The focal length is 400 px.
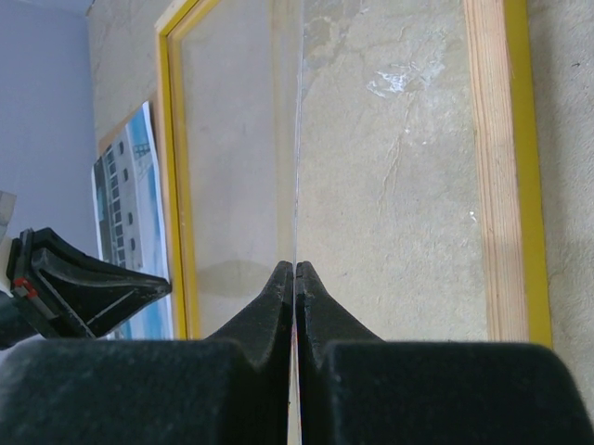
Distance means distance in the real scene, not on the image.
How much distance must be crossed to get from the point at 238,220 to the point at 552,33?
0.238 m

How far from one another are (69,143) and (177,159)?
417 mm

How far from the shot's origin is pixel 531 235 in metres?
0.151

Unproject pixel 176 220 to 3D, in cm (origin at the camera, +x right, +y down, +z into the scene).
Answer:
(-12.1, -0.2, 40.7)

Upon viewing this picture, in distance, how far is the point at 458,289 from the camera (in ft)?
0.596

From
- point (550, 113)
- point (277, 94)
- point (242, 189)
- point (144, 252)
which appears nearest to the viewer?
point (550, 113)

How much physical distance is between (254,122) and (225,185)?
0.064 meters

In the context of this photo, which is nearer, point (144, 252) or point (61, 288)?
point (61, 288)

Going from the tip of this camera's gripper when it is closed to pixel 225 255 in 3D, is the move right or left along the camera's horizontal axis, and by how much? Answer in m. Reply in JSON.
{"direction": "left", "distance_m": 0.061}

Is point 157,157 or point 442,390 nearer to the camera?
point 442,390

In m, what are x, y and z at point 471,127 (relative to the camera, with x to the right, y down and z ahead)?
(0.076, -0.041, 0.174)

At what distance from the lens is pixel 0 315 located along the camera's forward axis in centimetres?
30.6

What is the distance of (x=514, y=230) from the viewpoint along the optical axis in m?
0.151

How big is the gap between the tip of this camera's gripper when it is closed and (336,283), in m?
0.099

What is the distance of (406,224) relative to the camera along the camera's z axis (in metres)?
0.203

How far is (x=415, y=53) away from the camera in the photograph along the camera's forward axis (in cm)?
19.5

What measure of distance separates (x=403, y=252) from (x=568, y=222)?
0.076 m

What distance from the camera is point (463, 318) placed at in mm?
180

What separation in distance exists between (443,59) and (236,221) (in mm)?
201

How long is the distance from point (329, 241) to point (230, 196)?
12.2cm

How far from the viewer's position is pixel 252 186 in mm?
308

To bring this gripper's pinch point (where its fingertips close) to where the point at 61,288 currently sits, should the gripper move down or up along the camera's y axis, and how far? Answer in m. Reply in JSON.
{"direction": "down", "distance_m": 0.036}

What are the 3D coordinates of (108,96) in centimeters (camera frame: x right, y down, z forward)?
(-28.7, -19.1, 61.3)

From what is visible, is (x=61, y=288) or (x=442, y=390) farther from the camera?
(x=61, y=288)

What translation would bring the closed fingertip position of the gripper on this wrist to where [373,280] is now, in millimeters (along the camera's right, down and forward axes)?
(43, 14, 71)

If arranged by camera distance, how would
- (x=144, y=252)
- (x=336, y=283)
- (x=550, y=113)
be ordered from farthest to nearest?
(x=144, y=252) > (x=336, y=283) > (x=550, y=113)

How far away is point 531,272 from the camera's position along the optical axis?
0.493ft
